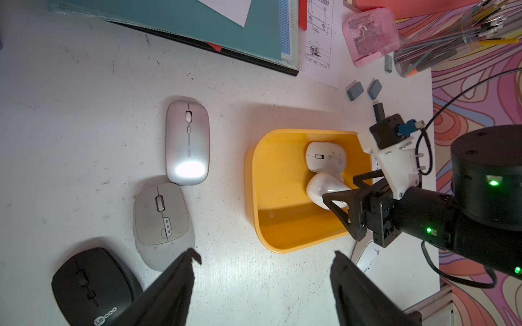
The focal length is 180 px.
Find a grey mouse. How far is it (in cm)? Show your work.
Pixel: (187, 132)
Endpoints: (187, 101), (187, 185)
Size in pixels = 185 - 101 = 84 px
Physical size ≈ 10.9 cm
Depth = focal length · physical size / size in pixels = 180 · 10.9 / 84 = 23.4 cm
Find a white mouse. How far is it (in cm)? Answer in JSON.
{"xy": [162, 225], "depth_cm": 21.6}
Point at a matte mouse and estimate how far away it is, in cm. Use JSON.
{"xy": [95, 285], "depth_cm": 19.6}
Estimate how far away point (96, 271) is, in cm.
20.0
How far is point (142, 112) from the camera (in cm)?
24.3
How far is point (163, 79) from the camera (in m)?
0.26
